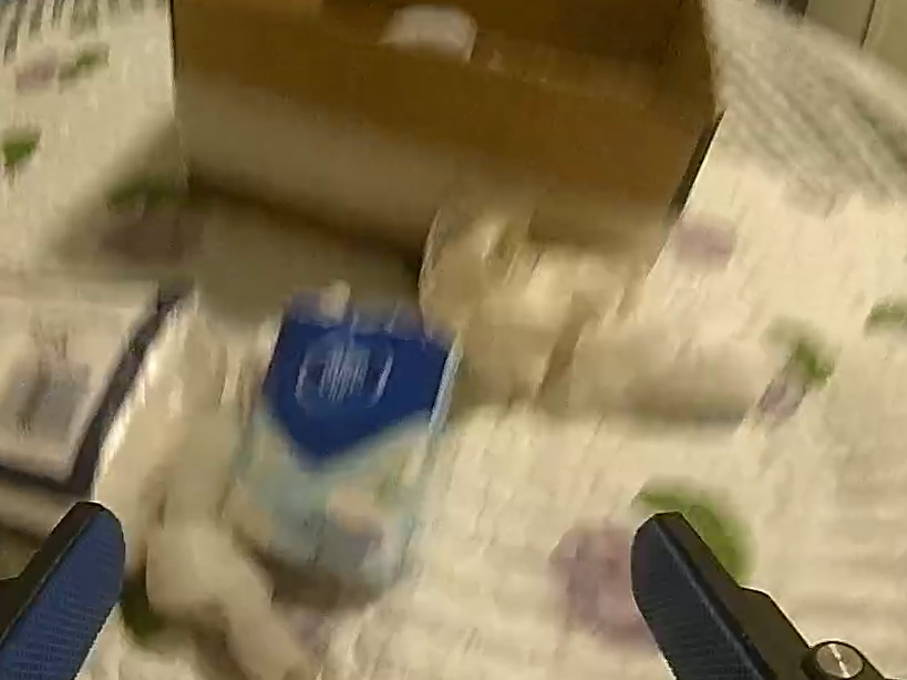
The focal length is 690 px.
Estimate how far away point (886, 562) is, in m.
0.171
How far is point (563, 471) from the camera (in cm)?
21.4
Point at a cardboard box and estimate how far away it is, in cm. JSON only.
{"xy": [580, 111], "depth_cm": 21.8}
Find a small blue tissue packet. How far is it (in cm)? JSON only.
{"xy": [353, 407], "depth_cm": 18.5}
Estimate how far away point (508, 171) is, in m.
0.241
